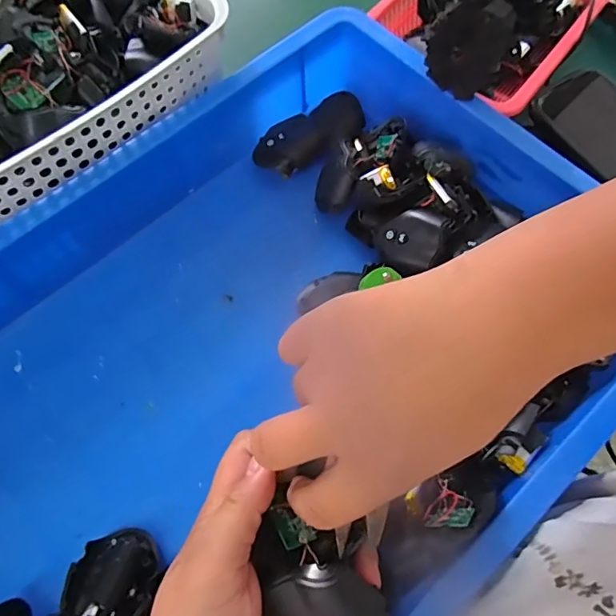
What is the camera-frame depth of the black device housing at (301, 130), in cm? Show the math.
Edges: (255, 165), (362, 108)
Actual size parallel to the image plane ≈ 10.8 cm
Size in pixels = √((362 - 255)² + (165 - 108)²) = 121 px
Focal length ≈ 510 px
Depth = focal length · actual size / size in pixels = 510 · 10.8 / 121 = 45.5 cm
